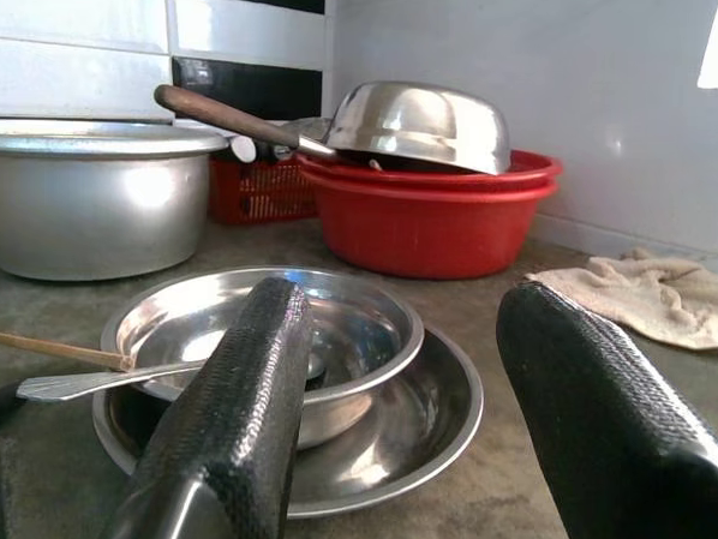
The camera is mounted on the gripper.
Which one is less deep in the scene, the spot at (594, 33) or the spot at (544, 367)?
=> spot at (544, 367)
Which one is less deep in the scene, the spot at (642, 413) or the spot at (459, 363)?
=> spot at (642, 413)
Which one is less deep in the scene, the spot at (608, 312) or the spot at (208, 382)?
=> spot at (208, 382)
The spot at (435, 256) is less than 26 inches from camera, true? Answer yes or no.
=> yes
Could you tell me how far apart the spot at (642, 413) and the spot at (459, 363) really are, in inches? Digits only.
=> 8.1
